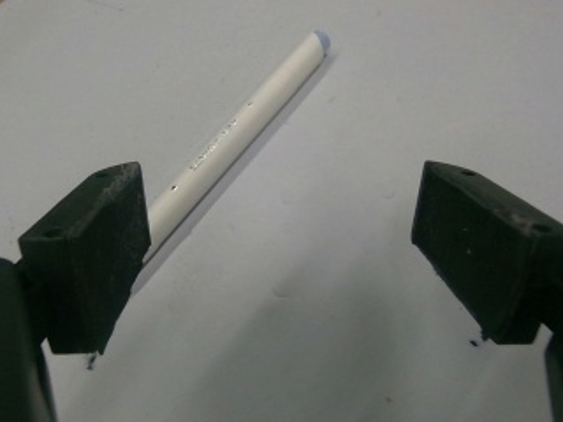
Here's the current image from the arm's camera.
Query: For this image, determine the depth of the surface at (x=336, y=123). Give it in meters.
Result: 0.160 meters.
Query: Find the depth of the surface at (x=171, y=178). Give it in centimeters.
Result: 16.5 centimeters.
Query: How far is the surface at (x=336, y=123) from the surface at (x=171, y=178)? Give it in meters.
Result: 0.075 meters.
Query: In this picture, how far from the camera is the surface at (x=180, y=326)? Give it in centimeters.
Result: 12.9 centimeters.
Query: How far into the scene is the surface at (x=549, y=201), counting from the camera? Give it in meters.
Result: 0.124 meters.
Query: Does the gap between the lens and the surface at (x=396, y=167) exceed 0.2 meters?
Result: No.
